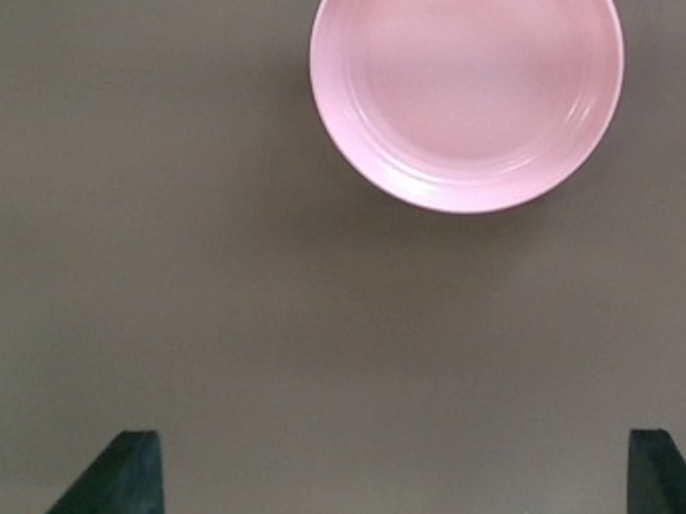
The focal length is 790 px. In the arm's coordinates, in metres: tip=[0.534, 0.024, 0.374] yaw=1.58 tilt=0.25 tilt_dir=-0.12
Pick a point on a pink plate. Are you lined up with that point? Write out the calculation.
Pink plate: pixel (466, 47)
Going straight down, the gripper lands at: (447, 53)
Gap right in the image ~ 0.012 m
Gap up in the image ~ 0.004 m
Image right, in the arm's axes = (cos(yaw), sin(yaw)) = (cos(1.58), sin(1.58)) = (-0.009, 1.000)
Image up, in the arm's axes = (-sin(yaw), cos(yaw)) = (-1.000, -0.009)
Move = gap right * image right + gap up * image up = 0.012 * (-0.009, 1.000) + 0.004 * (-1.000, -0.009) = (-0.004, 0.012) m
Goal = tip + move = (0.534, 0.024) + (-0.004, 0.012) = (0.530, 0.036) m
Length of the move = sqrt((-0.004)**2 + 0.012**2) = 0.013 m
Lined up (within 0.02 m)? 0.013 < 0.02, so yes
